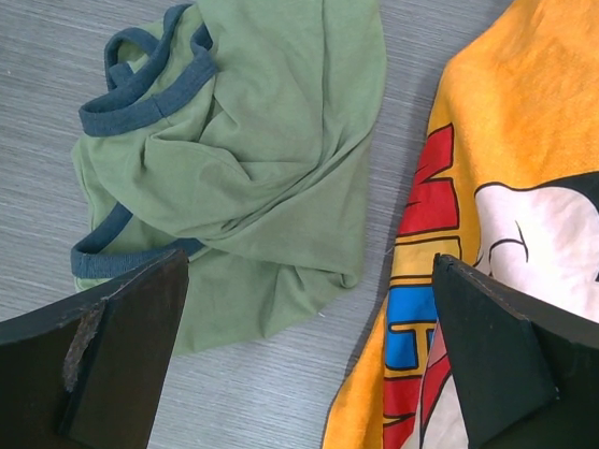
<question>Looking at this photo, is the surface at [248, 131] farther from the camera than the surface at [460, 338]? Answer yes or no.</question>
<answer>yes</answer>
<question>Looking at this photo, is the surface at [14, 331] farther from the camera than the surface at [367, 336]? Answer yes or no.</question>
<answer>no</answer>
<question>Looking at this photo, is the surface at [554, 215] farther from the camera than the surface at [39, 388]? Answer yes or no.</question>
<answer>yes</answer>
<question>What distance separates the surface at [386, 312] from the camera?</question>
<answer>0.301 m</answer>
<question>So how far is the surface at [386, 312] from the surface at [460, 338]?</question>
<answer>0.184 m</answer>
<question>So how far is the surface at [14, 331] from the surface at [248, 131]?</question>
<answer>0.218 m</answer>
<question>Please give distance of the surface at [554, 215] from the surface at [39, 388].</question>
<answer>0.222 m</answer>
